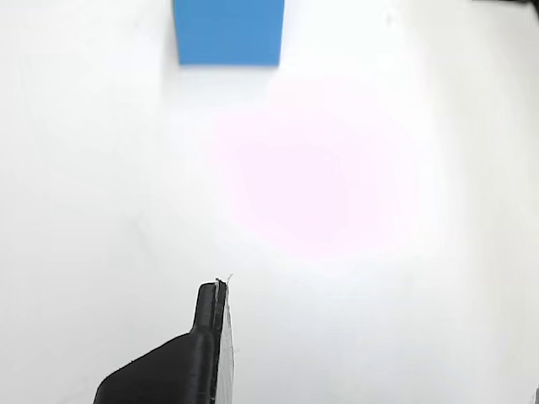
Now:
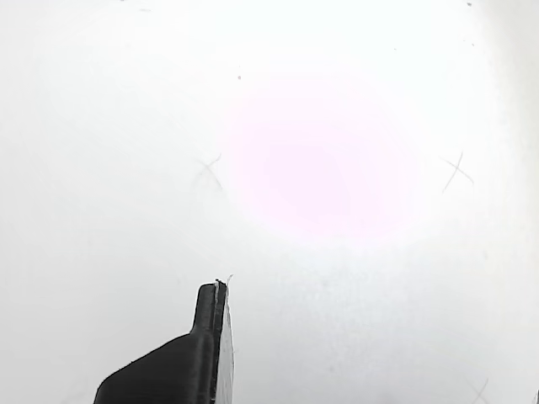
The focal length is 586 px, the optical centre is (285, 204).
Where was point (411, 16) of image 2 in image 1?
[322, 40]
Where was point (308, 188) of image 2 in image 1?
[227, 228]
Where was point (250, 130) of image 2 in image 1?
[168, 178]
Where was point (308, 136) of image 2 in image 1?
[223, 177]
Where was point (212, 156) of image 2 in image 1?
[135, 207]
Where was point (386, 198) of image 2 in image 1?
[304, 229]
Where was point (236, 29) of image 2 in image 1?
[149, 79]
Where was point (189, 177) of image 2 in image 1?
[115, 229]
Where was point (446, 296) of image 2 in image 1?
[373, 318]
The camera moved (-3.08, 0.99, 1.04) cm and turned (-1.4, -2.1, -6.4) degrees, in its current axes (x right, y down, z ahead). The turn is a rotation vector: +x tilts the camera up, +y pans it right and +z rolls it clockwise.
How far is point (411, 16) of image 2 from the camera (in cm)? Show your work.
Match in image 1: (322, 40)
Lens distortion: too large to triangulate
Depth by eye ~ 33.6 cm
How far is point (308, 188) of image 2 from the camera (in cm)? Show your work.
Match in image 1: (227, 228)
Lens distortion: small
Without the rotation = (227, 228) rotated by (1.4, 2.1, 6.4) degrees = (247, 208)
Parallax in x = 247 - 308 = -61 px
Pixels from centre = 247 - 285 = -38 px
Depth = (focal length * move right - pixels from centre * move ahead) / parallax = (586 * (-3.08) - (-38) * 1.04) / (-61) = (-1804.88 - (-39.52)) / (-61) = -1765.36 / (-61) = 28.9 cm
